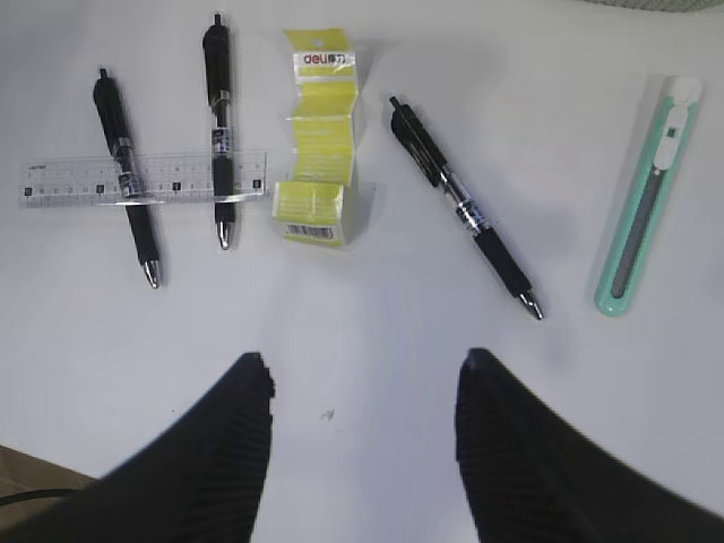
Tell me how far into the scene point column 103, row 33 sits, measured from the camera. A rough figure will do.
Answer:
Approximately 14 in.
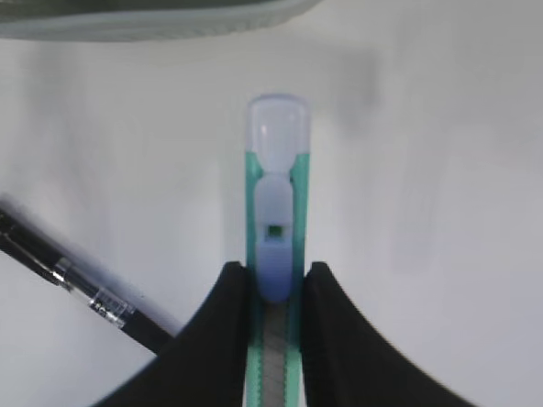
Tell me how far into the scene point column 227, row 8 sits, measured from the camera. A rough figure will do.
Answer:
Approximately 8 in.
